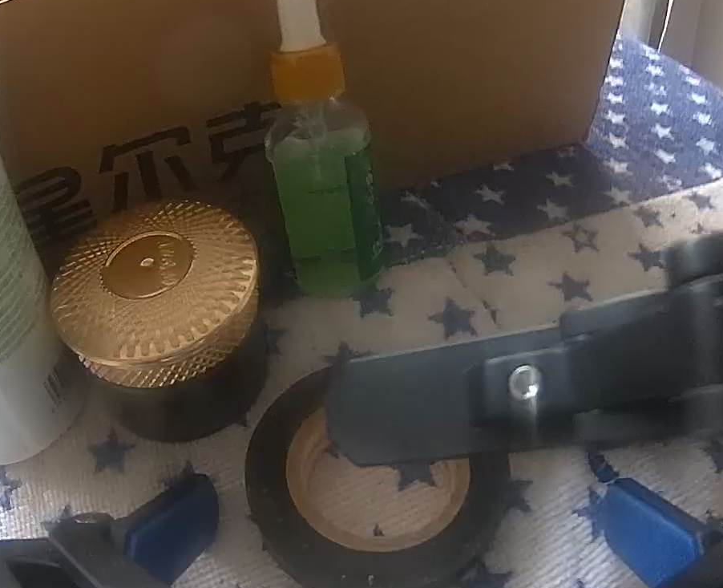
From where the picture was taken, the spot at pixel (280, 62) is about 160 mm away.
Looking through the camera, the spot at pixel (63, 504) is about 147 mm away.
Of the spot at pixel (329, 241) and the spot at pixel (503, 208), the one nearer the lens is the spot at pixel (329, 241).
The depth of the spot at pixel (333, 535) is 134 mm.
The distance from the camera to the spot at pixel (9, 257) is 128 mm.
